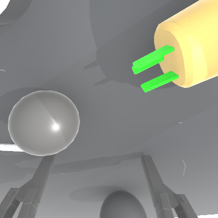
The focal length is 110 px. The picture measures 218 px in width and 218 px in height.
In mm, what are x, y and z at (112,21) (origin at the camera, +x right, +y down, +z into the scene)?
(1, -45, 59)

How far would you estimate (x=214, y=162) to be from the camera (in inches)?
5.82

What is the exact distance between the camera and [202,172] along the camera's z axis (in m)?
0.162

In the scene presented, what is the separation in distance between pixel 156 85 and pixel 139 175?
5.74 inches

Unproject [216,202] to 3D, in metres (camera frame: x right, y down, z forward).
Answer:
(0.200, 0.177, 0.238)

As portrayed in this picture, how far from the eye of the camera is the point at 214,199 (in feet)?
0.741

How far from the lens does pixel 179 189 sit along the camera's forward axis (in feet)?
0.634

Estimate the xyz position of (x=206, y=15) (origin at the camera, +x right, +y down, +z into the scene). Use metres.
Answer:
(0.031, -0.030, 0.040)

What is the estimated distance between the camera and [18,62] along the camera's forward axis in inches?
2.58

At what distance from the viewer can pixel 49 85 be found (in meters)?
0.076

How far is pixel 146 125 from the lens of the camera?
0.344 feet

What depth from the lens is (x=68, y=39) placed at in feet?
0.201

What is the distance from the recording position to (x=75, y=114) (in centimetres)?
6.5
